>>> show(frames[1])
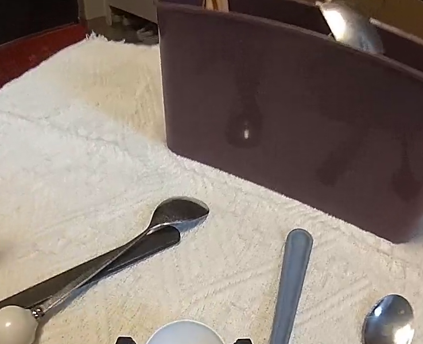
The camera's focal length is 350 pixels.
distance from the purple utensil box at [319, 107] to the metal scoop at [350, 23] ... 7.3 cm.
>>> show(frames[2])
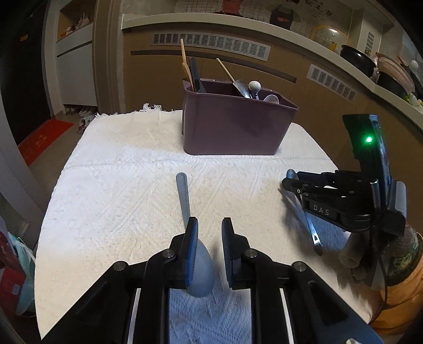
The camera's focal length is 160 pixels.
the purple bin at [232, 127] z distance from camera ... 23.2 cm.
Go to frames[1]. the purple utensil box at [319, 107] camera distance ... 17.4 cm.
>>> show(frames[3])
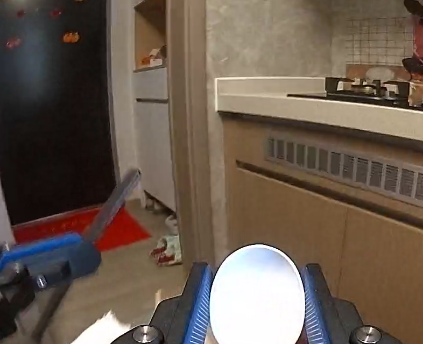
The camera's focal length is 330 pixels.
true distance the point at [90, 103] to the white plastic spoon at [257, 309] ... 238.3 cm.
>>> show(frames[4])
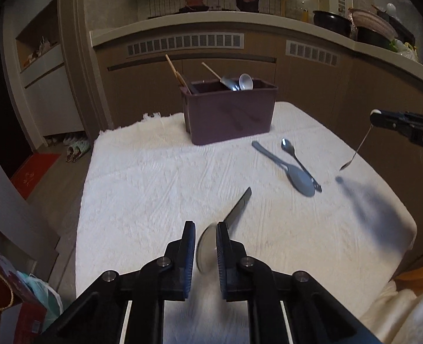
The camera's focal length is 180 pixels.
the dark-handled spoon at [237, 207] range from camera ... 23.6 cm.
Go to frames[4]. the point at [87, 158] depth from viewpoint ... 118.4 cm.
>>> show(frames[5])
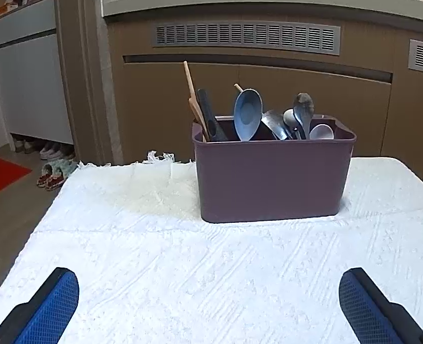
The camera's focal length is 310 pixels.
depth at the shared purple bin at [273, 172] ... 33.9 cm.
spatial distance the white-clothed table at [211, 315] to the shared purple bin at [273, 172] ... 16.8 cm.
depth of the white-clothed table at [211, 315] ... 25.1 cm.
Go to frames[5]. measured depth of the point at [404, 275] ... 27.2 cm.
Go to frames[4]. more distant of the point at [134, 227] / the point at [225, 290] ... The point at [134, 227].
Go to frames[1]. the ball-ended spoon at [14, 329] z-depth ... 12.6 cm.
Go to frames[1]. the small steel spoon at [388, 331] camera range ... 14.6 cm.
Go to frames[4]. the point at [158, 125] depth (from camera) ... 41.2 cm.
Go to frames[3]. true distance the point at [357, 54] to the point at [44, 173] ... 210.4 cm.
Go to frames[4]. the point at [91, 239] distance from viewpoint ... 19.6 cm.
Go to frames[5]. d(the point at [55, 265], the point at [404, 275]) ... 38.1 cm.
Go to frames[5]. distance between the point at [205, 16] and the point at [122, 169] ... 59.5 cm.
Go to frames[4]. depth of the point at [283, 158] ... 31.7 cm.
